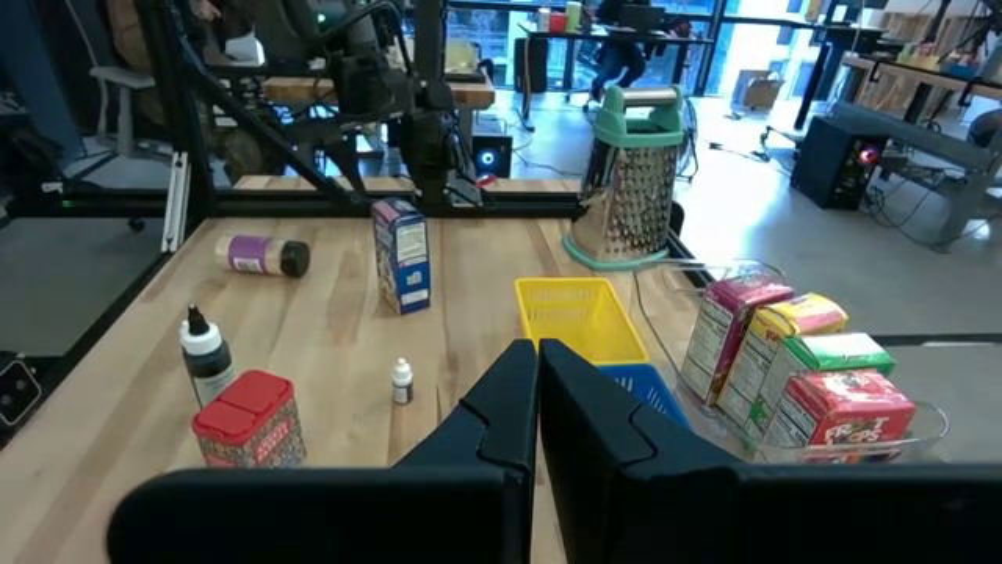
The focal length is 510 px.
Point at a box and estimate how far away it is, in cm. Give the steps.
Location: (398, 221)
Endpoints: (397, 199), (407, 313)
Span in the image = sqrt((407 - 397)^2 + (313 - 199)^2) = 114 px
Physical span: about 13.5 cm
Depth = focal length * physical span / span in the image = 510 * 13.5 / 114 = 60.4 cm
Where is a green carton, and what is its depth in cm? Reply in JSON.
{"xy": [847, 351], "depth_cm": 38.5}
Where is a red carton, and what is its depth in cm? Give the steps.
Location: (248, 431)
Endpoints: (193, 419), (298, 419)
Span in the image = 298 - 193 = 105 px
Physical span: about 7.4 cm
Depth = focal length * physical span / span in the image = 510 * 7.4 / 105 = 35.9 cm
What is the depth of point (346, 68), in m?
0.506
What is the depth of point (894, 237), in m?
2.857
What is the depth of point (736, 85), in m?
4.650
